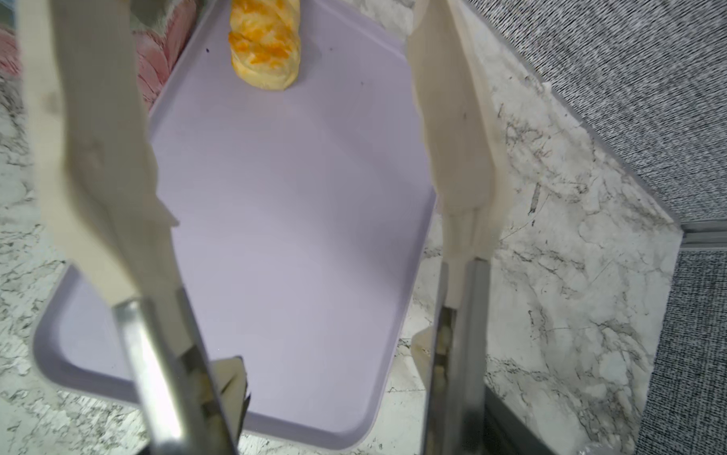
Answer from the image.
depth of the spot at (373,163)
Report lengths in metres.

Maybe 0.279 metres.

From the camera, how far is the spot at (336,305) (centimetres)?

The depth is 25.4 centimetres.

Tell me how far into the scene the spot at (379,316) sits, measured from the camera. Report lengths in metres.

The spot at (379,316) sits about 0.268 metres away.

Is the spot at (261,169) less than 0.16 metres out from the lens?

No.

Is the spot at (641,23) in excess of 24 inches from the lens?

No.

